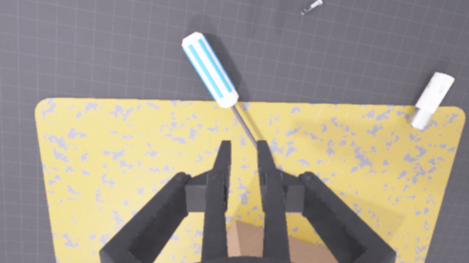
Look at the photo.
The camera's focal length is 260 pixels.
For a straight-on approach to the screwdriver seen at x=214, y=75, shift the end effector 0.022 metres left and 0.037 metres up.
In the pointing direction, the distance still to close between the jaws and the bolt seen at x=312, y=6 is 0.073 metres.
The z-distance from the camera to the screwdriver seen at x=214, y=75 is 0.196 metres.
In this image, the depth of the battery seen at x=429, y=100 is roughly 0.227 metres.
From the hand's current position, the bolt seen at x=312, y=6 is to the right.
